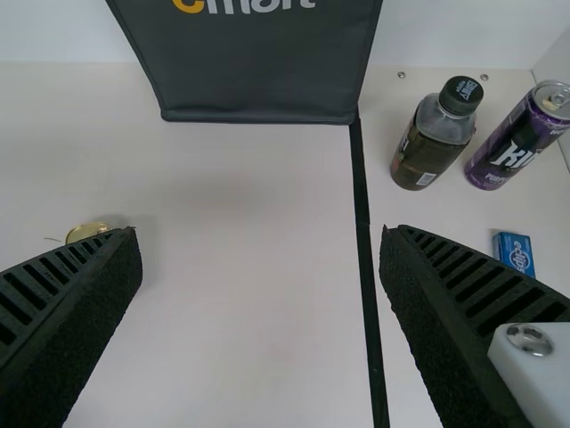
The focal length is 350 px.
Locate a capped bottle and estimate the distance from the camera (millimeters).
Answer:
[434, 138], 389 millimeters

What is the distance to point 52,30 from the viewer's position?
540 millimetres

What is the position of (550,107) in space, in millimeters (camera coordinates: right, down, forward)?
(282, -113, 368)

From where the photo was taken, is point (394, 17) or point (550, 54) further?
point (550, 54)

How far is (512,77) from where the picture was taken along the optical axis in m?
0.587

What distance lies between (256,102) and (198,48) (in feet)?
0.368

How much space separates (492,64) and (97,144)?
25.82 inches

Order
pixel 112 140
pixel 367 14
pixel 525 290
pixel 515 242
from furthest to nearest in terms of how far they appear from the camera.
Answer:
pixel 112 140 → pixel 515 242 → pixel 367 14 → pixel 525 290

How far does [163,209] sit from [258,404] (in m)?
0.274

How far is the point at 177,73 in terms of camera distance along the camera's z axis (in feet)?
1.510

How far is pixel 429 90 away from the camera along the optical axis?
0.574 metres

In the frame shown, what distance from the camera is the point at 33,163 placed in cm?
50.8

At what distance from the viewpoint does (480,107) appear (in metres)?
0.560

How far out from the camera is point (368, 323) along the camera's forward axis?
1.378ft

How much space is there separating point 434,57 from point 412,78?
4.8cm

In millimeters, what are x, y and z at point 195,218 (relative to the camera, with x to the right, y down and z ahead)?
(-122, 7, 474)

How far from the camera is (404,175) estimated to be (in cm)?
46.5

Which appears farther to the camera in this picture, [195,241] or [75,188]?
[75,188]
